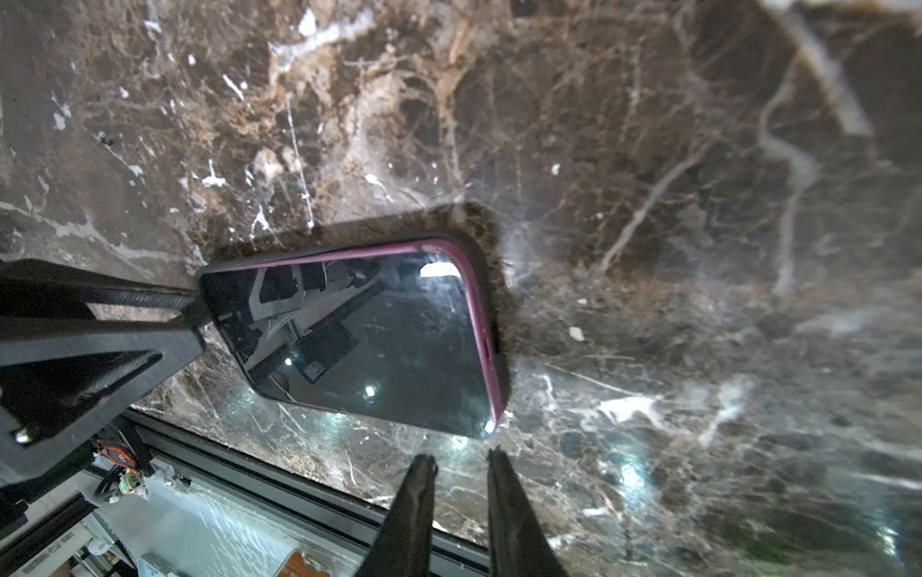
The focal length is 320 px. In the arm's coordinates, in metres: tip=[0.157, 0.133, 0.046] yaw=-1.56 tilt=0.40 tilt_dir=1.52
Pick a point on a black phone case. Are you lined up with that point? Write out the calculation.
Black phone case: pixel (384, 332)
Spot straight below the gripper: (486, 404)
Error right in the picture ≈ -0.040 m
Error up in the picture ≈ 0.019 m
Picture right, in the arm's axes = (cos(yaw), sin(yaw)) = (cos(-1.56), sin(-1.56)) = (0.011, -1.000)
Picture up, in the arm's axes = (-sin(yaw), cos(yaw)) = (1.000, 0.011)
Move = error right × picture right + error up × picture up = -0.040 × (0.011, -1.000) + 0.019 × (1.000, 0.011) = (0.019, 0.040) m
New position = tip + move = (0.157, 0.133) + (0.019, 0.040) = (0.176, 0.173) m
Length of the move = √(0.019² + 0.040²) = 0.044 m
Lined up (within 0.02 m)? 0.044 ≥ 0.02, so no
